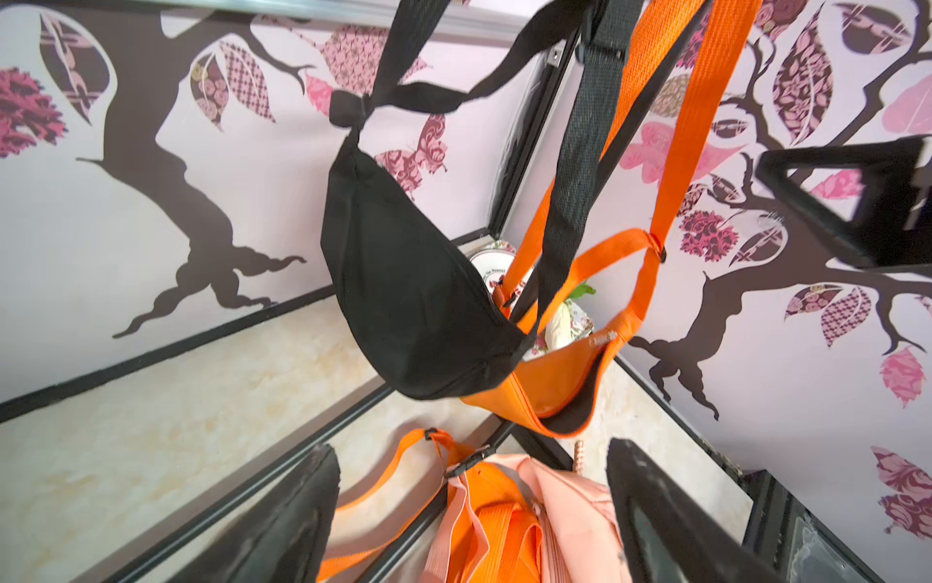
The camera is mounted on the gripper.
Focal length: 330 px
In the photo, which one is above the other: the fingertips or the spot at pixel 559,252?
The spot at pixel 559,252
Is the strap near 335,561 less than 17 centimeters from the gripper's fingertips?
No
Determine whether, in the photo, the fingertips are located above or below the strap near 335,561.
Above
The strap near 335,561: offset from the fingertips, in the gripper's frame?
Left 14.6 centimeters, down 32.8 centimeters, forward 12.4 centimeters
